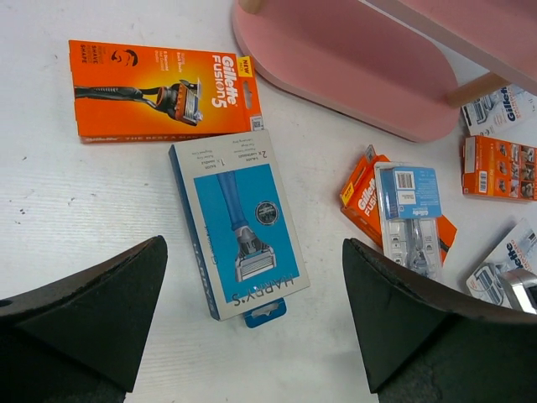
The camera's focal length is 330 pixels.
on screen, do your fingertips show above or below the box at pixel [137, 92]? In the shot, the fingertips are below the box at pixel [137, 92].
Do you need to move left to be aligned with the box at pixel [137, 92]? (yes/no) Yes.
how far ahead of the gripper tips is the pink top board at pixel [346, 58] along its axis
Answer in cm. About 37 cm along the axis.
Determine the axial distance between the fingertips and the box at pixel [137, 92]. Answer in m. Estimated 0.22 m.
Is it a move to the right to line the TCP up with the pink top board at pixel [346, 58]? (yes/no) Yes.
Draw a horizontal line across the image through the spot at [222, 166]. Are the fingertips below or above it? The fingertips appear below the spot at [222, 166] in the image.
